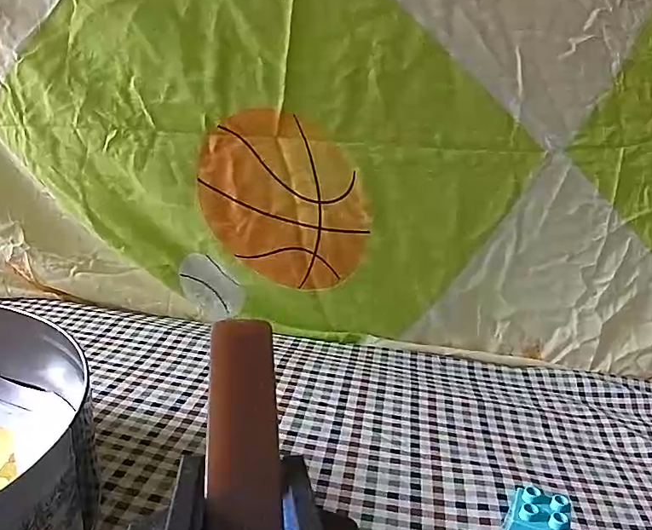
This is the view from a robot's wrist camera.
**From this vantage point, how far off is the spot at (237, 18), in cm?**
41.7

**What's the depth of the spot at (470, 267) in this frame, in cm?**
47.5

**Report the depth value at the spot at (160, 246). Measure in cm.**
48.6

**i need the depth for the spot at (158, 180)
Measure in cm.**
45.6

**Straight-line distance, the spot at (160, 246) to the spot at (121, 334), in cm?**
9.3

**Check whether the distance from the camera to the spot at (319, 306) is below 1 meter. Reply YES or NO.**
YES

